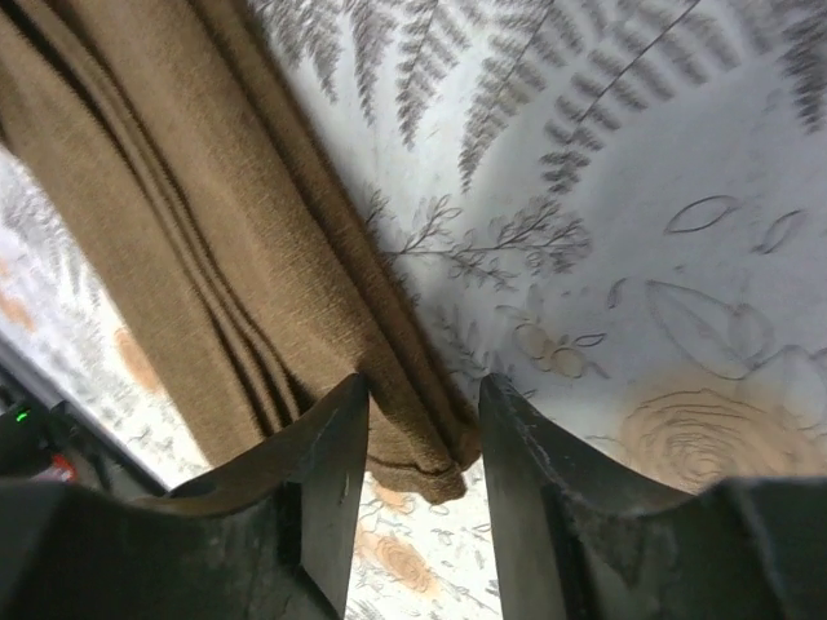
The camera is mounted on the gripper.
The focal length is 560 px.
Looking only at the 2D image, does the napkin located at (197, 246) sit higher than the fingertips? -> yes
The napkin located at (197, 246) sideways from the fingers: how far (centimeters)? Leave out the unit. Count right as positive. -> -7.9
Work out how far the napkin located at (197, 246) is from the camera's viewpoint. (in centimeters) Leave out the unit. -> 19.3
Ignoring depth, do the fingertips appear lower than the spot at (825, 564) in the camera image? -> no
